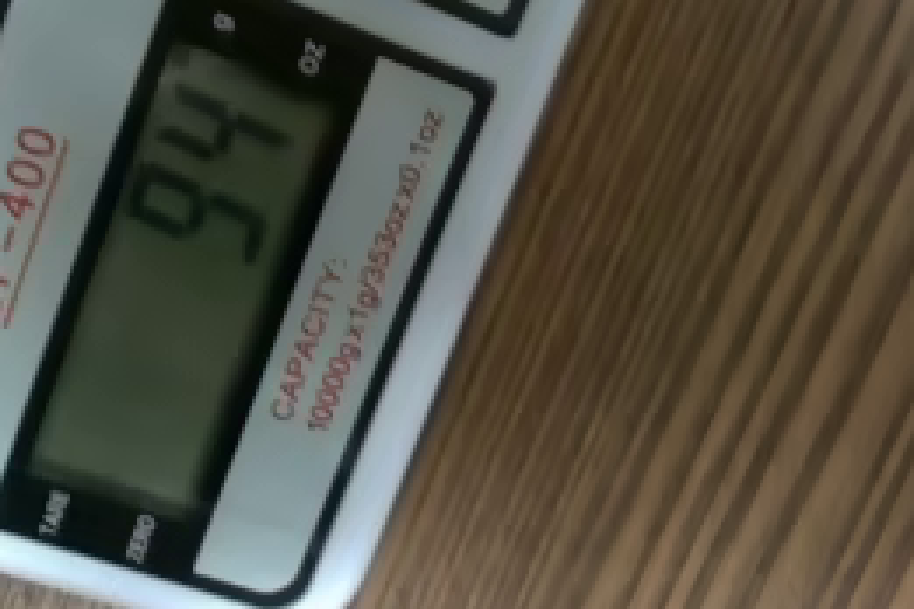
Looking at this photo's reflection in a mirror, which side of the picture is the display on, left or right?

Right.

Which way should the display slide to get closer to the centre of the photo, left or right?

Right.

